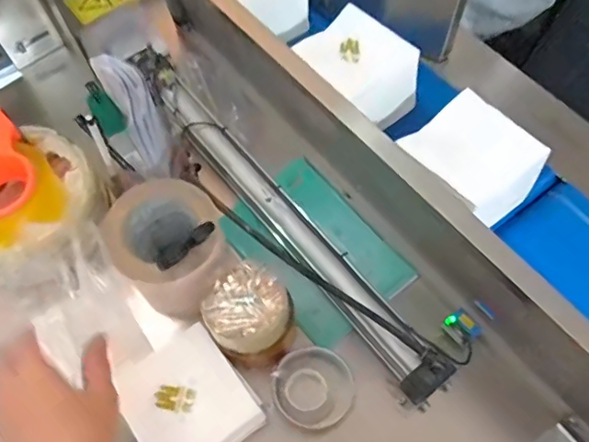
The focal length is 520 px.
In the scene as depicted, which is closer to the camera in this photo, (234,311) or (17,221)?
(234,311)

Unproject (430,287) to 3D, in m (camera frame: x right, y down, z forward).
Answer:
(0.154, 0.076, 0.585)

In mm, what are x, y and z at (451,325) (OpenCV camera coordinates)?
(168, 113, 550)

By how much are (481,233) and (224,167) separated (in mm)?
313

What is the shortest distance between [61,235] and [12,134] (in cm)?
13.3

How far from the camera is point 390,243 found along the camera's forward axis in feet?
2.066

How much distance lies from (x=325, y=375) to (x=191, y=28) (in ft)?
1.779

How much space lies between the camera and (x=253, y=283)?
0.495 meters

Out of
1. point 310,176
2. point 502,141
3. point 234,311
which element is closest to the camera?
point 234,311

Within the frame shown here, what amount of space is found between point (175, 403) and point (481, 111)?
1.508 feet

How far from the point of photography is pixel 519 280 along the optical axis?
1.424ft

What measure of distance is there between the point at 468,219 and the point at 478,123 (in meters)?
0.201

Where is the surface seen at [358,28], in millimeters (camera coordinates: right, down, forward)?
(79, -235, 666)

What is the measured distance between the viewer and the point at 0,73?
0.772 metres

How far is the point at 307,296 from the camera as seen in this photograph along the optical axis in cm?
62.9

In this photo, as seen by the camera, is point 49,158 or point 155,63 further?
point 155,63

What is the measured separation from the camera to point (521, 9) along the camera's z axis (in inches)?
54.65

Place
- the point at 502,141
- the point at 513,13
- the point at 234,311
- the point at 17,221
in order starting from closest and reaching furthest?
the point at 234,311 → the point at 17,221 → the point at 502,141 → the point at 513,13

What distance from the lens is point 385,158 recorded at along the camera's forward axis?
1.621ft

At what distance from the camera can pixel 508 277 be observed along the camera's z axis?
0.438m

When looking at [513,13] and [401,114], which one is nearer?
[401,114]

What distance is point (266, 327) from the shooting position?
471mm

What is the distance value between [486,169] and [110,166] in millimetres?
446
